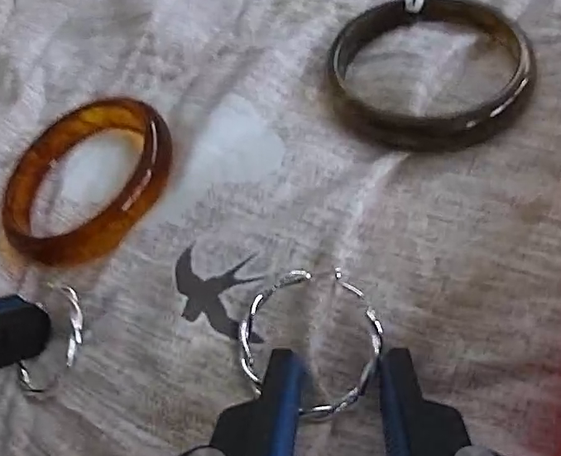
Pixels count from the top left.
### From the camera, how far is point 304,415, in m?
Around 0.115 m.

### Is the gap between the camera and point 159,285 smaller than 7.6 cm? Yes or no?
No.

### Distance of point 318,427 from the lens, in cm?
Around 11.2 cm.

